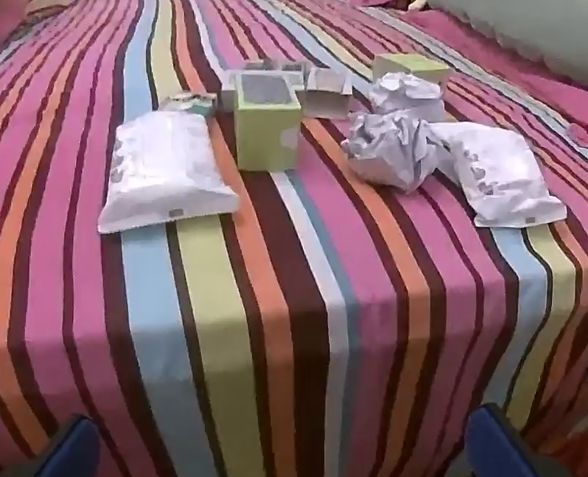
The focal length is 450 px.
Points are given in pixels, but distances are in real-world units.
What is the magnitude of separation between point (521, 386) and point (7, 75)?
0.780 m

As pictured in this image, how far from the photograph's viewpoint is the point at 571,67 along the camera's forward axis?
22.87 inches

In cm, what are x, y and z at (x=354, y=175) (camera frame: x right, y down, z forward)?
(4.9, -5.2, 37.0)

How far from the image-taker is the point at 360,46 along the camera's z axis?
72.0 centimetres

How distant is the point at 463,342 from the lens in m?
0.303

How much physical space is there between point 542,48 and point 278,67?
47.0cm

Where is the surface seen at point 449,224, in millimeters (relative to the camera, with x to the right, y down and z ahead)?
(118, -12, 332)

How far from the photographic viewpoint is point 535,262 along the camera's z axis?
320 millimetres

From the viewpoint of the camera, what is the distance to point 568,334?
13.45 inches

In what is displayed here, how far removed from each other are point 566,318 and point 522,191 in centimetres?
11.2

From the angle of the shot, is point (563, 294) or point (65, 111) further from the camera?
point (65, 111)

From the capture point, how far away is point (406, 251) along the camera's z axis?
12.11 inches

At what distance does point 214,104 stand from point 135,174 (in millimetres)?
174

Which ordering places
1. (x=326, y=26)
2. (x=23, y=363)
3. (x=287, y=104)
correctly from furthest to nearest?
(x=326, y=26), (x=287, y=104), (x=23, y=363)

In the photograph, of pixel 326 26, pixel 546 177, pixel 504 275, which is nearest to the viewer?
pixel 504 275

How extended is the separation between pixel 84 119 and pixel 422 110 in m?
0.341

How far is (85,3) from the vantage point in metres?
1.088

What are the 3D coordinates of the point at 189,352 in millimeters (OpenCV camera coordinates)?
(-61, 66, 254)

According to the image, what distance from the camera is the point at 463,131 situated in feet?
1.215

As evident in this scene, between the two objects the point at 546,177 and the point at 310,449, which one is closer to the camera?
the point at 310,449

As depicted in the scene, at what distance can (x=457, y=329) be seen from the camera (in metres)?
0.296

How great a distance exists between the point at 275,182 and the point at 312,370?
0.147 metres

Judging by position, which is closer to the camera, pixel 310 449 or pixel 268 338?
pixel 268 338
